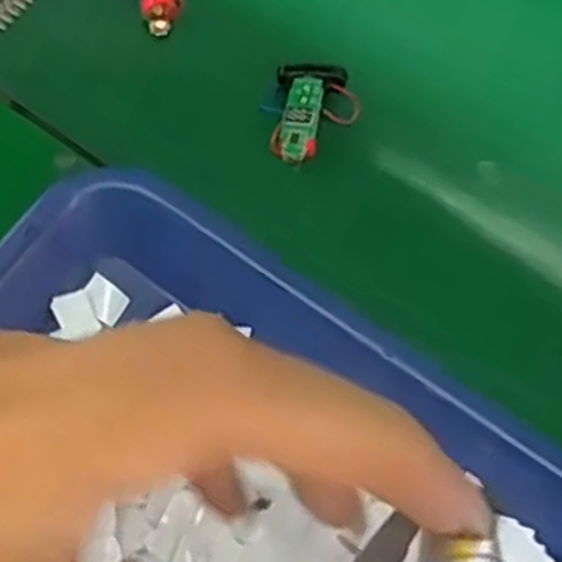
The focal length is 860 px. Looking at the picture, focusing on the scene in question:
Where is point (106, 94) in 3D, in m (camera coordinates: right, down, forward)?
(-0.090, -0.097, 0.429)

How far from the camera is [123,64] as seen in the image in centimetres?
43.0

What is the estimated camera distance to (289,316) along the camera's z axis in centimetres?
36.4

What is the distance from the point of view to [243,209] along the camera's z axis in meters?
0.473

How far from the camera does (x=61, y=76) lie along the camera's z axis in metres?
0.418

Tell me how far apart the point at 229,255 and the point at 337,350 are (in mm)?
59

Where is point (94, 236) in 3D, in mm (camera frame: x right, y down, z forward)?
(-79, -19, 354)

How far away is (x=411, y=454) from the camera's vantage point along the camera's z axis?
5.78 inches

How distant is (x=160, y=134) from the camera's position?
0.446 metres

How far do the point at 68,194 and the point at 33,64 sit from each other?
0.105 meters

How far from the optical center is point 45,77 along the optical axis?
415mm

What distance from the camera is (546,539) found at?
0.354 m

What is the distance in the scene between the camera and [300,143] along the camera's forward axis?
0.394 metres

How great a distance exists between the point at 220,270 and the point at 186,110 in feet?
0.406

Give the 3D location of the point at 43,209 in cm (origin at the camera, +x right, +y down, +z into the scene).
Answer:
(-9.9, -3.0, 34.8)
